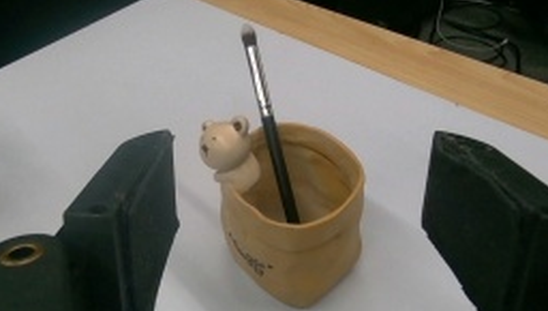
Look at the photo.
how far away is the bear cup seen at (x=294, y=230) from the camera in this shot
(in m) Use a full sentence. The depth of the bear cup seen at (x=294, y=230) is 0.218 meters.
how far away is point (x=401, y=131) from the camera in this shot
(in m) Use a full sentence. The depth of point (x=401, y=131) is 0.370 meters.
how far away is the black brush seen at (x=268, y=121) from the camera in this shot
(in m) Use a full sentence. The depth of the black brush seen at (x=268, y=121) is 0.257 meters.
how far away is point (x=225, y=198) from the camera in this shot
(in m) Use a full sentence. The depth of point (x=225, y=198) is 0.249 meters.
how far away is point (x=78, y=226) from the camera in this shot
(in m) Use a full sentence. The depth of point (x=78, y=226) is 0.070 meters.
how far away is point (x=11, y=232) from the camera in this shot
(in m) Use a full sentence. The depth of point (x=11, y=232) is 0.326 meters.
